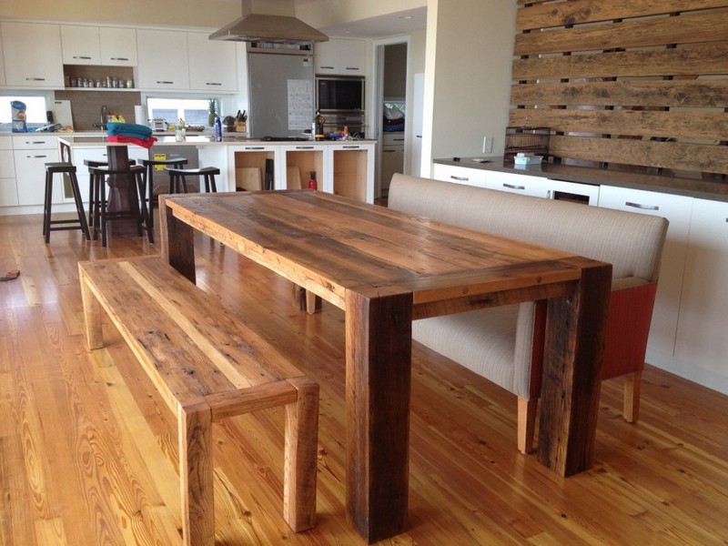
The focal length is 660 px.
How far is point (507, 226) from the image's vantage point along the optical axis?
9.95ft

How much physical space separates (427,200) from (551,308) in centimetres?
150

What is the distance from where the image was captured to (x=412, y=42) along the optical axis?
794 centimetres

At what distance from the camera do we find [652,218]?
2.47m

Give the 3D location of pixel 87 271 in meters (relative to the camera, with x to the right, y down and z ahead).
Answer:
(-1.29, -0.01, 3.11)

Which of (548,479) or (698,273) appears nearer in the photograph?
(548,479)

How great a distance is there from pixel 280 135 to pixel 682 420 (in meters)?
6.61

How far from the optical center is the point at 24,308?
12.5ft

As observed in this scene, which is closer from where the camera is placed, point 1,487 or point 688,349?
point 1,487

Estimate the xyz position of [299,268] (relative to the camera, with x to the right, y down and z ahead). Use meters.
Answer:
(-0.19, -0.01, 2.01)

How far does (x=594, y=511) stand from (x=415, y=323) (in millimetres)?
1063

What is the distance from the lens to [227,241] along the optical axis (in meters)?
2.57

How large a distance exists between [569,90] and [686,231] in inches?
63.7

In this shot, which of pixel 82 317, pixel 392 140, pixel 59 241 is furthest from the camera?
pixel 392 140

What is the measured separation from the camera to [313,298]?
3812 mm

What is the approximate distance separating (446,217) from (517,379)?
131 cm

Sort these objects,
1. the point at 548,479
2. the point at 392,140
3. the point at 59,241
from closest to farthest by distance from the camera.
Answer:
the point at 548,479
the point at 59,241
the point at 392,140

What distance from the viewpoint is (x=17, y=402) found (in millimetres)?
2658

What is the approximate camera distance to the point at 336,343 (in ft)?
11.1

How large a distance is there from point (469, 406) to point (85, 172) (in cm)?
547

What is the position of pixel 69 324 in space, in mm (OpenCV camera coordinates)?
(-1587, 277, 3576)

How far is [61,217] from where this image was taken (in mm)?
6875
